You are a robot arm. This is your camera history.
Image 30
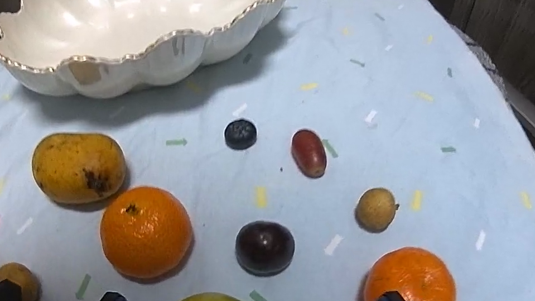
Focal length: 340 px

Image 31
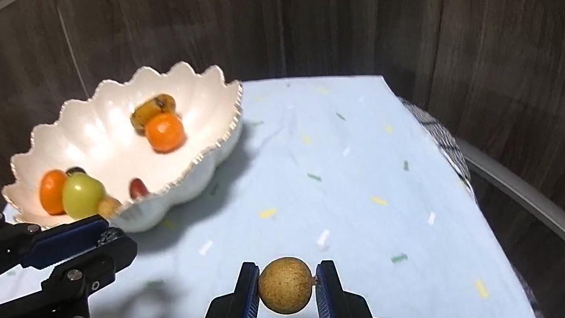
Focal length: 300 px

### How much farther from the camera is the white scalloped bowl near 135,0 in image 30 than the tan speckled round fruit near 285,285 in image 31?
23.2 centimetres

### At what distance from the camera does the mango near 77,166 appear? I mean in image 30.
17.5 centimetres

